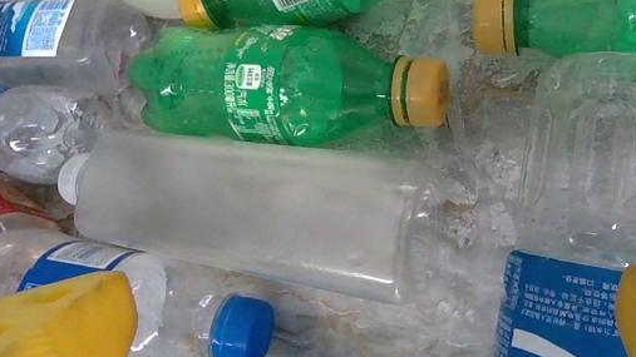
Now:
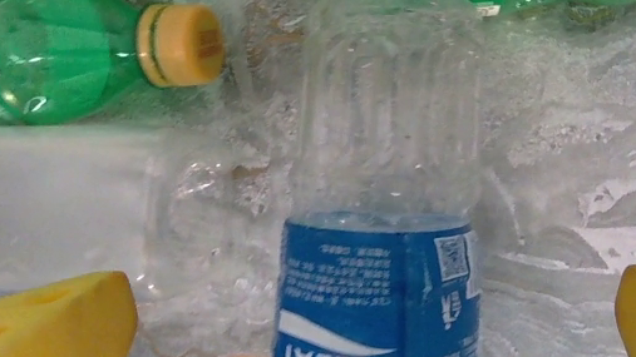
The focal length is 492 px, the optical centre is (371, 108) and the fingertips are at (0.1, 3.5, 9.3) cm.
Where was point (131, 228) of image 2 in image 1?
[384, 240]
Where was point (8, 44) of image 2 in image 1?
[296, 80]
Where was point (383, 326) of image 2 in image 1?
out of view
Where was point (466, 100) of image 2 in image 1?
out of view
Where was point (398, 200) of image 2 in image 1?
out of view
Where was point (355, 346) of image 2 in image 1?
out of view
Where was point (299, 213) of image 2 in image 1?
[535, 245]
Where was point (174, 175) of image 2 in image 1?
[416, 201]
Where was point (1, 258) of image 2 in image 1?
[280, 249]
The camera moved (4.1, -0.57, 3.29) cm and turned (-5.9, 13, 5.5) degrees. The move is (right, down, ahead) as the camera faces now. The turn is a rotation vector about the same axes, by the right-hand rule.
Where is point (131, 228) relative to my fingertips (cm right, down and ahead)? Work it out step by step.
In image 1: (384, 240)
Lens distortion: small
Corrected for the turn = (384, 240) rotated by (5.9, -13, -5.5) degrees = (282, 192)
Parallax in x = 282 − 131 = 151 px
Pixels from centre = 282 − 371 = -89 px
Depth = (focal length × move right − pixels from centre × move ahead) ÷ parallax = (492 × 4.1 − (-89) × 3.29) ÷ 151 = (2017.2 − (-292.81)) ÷ 151 = 2310.01 ÷ 151 = 15.3 cm
Right of the camera ≈ -7.6 cm
Down from the camera ≈ 3.8 cm
From the fingertips = (right, down, depth) − fingertips = (-7.6, 3.8, 15.3) − (0.1, 3.5, 9.3) = (-7.7, 0.3, 6.0) cm
Is that point where the fingertips would close? no
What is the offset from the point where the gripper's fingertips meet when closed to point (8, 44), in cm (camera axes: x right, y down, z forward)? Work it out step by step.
In image 1: (296, 80)
Lens distortion: small
Corrected for the turn = (296, 80) rotated by (5.9, -13, -5.5) degrees = (169, 39)
Parallax in x = 169 − 8 = 161 px
Pixels from centre = 169 − 371 = -202 px
Depth = (focal length × move right − pixels from centre × move ahead) ÷ parallax = (492 × 4.1 − (-202) × 3.29) ÷ 161 = (2017.2 − (-664.58)) ÷ 161 = 2681.78 ÷ 161 = 16.7 cm
Right of the camera ≈ -12.5 cm
Down from the camera ≈ -2.2 cm
From the fingertips = (right, down, depth) − fingertips = (-12.5, -2.2, 16.7) − (0.1, 3.5, 9.3) = (-12.6, -5.7, 7.4) cm
Is that point where the fingertips would close? no
